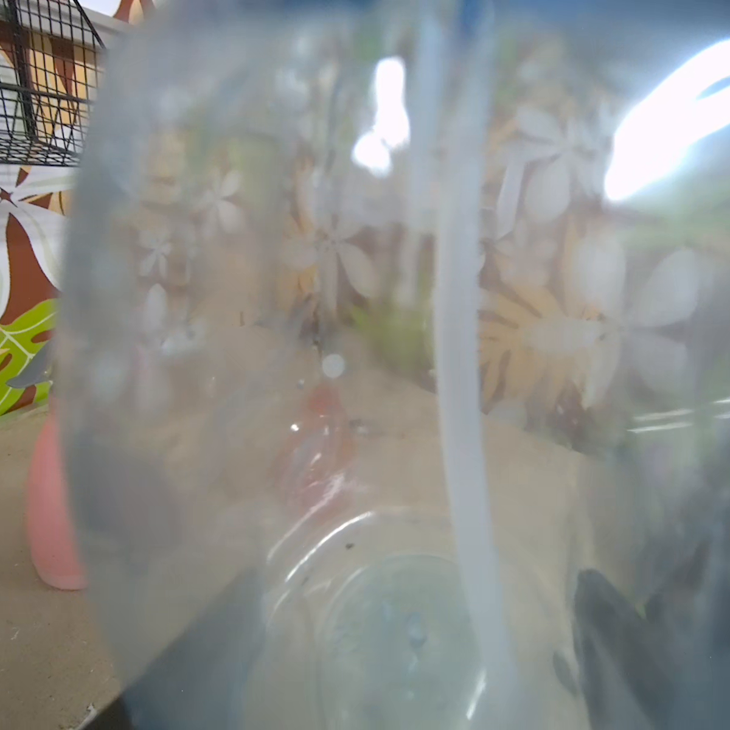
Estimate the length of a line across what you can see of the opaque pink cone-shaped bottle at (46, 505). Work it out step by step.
Actual size ≈ 11.5 cm
Opposite edges: (35, 443), (62, 590)
Apparent size = √((62 - 35)² + (590 - 443)²) = 149 px
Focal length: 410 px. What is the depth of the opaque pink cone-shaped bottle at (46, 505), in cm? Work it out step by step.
Depth = focal length × actual size / apparent size = 410 × 11.5 / 149 = 31.6 cm
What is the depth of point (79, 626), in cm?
30.6
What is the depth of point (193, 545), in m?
0.092
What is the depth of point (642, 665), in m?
0.065
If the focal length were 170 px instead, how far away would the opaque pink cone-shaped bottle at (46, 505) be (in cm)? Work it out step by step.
Depth = focal length × actual size / apparent size = 170 × 11.5 / 149 = 13.1 cm
